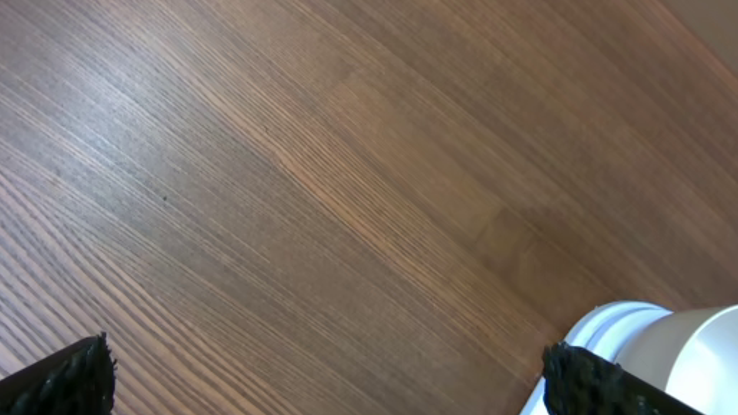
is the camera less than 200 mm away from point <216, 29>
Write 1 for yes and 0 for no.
0
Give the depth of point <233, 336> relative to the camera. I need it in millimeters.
approx. 311 mm
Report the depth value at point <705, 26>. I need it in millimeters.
approx. 483 mm
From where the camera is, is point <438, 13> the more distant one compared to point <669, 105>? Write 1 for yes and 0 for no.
0
